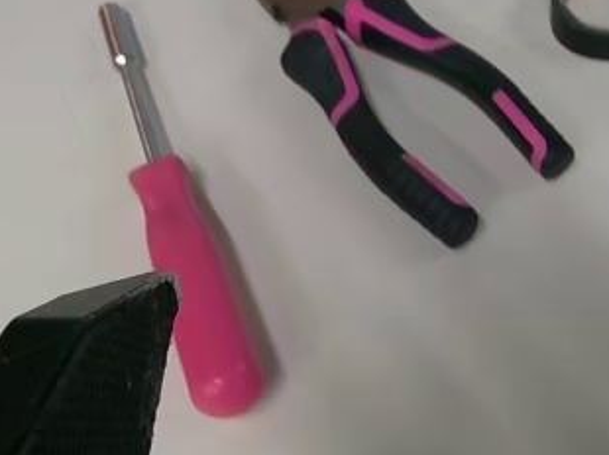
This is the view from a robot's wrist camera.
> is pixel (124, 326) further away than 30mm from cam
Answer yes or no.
yes
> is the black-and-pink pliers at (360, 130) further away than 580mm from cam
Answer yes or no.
no
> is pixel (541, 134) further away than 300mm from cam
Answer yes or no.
no
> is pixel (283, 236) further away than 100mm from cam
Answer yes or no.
yes
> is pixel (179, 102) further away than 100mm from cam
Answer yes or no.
yes
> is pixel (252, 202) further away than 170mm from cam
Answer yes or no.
yes
